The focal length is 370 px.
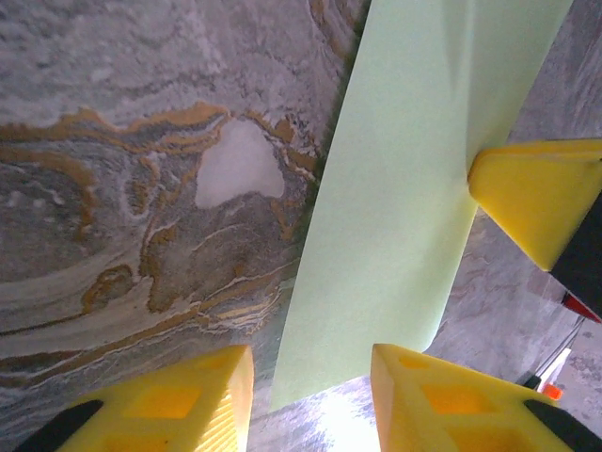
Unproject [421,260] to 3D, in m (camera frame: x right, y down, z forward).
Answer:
(0.044, 0.013, 0.141)

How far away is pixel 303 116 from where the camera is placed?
0.081 metres

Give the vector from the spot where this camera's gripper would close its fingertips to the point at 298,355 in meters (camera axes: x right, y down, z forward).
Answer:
(-0.003, 0.005, 0.021)

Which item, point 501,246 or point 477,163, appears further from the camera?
point 501,246

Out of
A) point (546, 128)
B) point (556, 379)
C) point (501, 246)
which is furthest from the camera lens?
point (556, 379)

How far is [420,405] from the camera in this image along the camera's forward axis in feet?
0.202

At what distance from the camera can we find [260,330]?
0.323 feet

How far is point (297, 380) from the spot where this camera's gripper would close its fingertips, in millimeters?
30

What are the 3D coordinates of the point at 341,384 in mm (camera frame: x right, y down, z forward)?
(14, 60, 140)

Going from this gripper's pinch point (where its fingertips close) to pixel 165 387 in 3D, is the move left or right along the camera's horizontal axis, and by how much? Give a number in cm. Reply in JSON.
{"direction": "left", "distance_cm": 2.8}

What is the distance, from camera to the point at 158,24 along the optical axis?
2.24 inches

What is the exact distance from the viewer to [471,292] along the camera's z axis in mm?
196

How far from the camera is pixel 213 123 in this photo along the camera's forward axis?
6.9 cm

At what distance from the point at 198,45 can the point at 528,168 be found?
0.102 m

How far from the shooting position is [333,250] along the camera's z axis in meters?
0.106

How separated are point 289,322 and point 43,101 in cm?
7.7

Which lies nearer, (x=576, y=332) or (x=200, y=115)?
(x=200, y=115)

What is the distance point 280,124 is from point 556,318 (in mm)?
460

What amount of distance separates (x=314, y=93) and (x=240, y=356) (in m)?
0.060

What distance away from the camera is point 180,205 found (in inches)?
2.78

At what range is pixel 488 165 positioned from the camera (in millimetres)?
126

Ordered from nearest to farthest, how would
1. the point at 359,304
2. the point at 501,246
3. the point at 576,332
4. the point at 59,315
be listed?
the point at 59,315, the point at 359,304, the point at 501,246, the point at 576,332

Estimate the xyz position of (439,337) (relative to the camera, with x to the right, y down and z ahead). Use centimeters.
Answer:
(6.9, 5.7, 19.0)

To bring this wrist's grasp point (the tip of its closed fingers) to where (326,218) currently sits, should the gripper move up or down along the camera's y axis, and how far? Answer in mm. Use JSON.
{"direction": "up", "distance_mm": 37}

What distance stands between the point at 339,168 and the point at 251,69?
1.37 inches

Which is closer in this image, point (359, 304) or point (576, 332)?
point (359, 304)

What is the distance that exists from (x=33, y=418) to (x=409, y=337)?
5.31 inches
